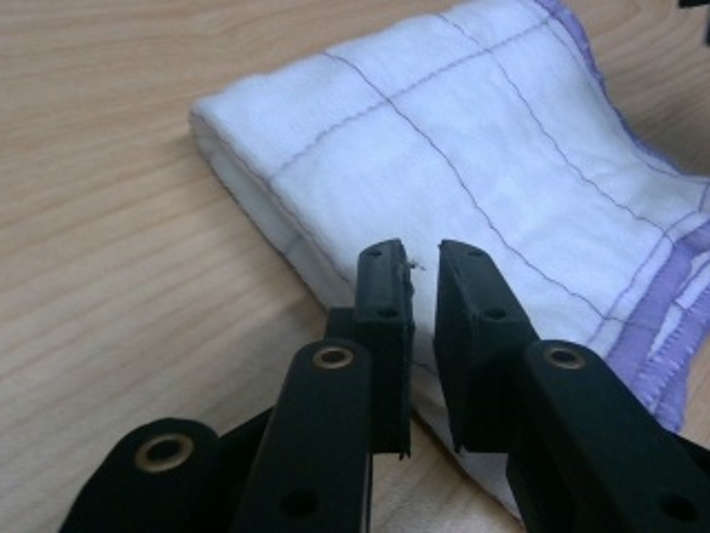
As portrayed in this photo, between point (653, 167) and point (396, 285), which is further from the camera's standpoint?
point (653, 167)

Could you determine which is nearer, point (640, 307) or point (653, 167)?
point (640, 307)

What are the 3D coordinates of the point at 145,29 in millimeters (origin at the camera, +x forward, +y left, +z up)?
(176, 76, 85)

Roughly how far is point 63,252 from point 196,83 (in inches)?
3.00

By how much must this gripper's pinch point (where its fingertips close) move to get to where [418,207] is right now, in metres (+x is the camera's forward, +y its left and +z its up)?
(0.013, -0.002, 0.017)

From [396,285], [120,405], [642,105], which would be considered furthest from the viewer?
[642,105]

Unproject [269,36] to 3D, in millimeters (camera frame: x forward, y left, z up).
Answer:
(191, 33, 91)

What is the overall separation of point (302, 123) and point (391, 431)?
0.281ft

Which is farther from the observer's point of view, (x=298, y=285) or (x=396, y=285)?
(x=298, y=285)

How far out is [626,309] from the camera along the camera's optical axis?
0.129 meters

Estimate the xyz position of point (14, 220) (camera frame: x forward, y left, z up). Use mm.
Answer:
(124, 85, 11)

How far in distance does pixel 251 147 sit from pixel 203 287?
0.038 metres

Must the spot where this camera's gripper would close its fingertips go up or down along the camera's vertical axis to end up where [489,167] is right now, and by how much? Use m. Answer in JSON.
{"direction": "up", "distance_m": 0.031}

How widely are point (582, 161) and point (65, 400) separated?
0.525ft

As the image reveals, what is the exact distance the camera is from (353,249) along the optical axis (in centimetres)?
11.5

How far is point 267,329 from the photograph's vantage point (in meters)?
0.122

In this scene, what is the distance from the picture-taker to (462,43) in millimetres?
154

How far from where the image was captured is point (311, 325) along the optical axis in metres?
0.125

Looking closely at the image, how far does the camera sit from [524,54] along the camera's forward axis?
0.521ft

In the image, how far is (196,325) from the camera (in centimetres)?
11.8

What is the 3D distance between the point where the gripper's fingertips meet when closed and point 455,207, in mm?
27

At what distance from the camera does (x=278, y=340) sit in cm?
12.1

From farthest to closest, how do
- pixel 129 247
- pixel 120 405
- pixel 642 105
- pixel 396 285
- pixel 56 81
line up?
pixel 642 105 → pixel 56 81 → pixel 129 247 → pixel 120 405 → pixel 396 285

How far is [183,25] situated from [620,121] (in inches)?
6.53

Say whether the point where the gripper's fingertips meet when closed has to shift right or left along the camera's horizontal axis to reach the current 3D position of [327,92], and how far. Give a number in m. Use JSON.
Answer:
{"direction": "left", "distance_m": 0.022}

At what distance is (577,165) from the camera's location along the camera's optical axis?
15.5 cm
